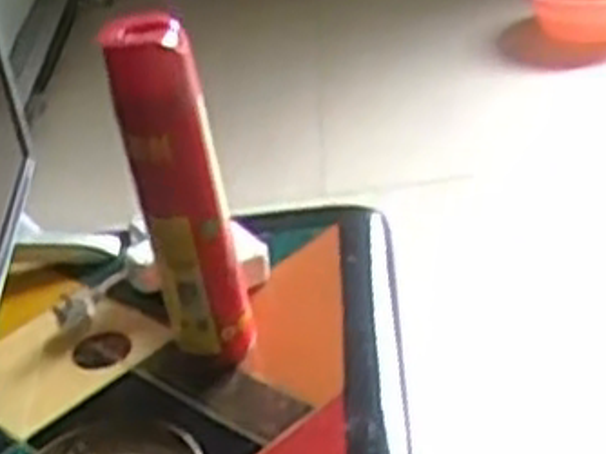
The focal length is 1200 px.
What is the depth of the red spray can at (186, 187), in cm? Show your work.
Edges: (136, 12), (224, 362)
Actual size ≈ 27.4 cm
Size in the image = √((224 - 136)² + (362 - 12)²) = 361 px
Distance from the camera = focal length · actual size / size in the image = 1200 · 27.4 / 361 = 91.1 cm
